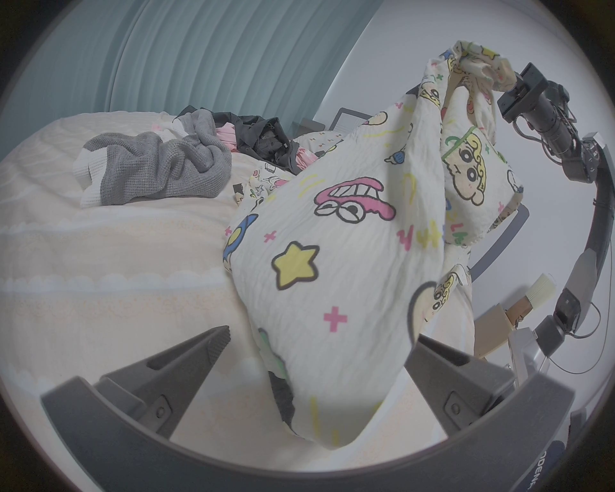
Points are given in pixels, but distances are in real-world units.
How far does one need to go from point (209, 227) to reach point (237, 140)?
0.360 metres

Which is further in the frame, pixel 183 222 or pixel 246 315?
pixel 183 222

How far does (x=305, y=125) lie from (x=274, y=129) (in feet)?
4.078

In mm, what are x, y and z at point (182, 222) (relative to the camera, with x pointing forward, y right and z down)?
(139, -121, -23)

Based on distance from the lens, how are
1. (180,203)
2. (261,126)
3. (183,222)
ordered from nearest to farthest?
(183,222) < (180,203) < (261,126)

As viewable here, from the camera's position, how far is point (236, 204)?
0.214 metres

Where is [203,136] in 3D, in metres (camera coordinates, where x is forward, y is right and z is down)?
(0.248, -0.195, -0.208)

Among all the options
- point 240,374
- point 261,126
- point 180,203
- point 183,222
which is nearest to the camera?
point 240,374

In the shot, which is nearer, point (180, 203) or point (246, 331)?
point (246, 331)

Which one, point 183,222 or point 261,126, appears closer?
point 183,222

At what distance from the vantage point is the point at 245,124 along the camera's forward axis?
411mm

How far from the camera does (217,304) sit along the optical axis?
110 millimetres

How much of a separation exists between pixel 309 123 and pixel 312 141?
574 millimetres

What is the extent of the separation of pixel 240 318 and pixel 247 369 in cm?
3.6

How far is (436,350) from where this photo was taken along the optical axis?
51 mm

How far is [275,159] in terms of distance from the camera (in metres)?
0.423

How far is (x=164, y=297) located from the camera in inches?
3.62

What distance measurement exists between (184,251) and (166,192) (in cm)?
9.8

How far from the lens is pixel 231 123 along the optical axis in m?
0.381

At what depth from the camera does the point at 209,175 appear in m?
0.192

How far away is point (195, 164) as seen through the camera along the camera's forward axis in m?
0.185

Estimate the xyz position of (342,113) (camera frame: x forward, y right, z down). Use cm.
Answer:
(112.6, 30.2, -109.6)

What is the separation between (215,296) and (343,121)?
150.7cm
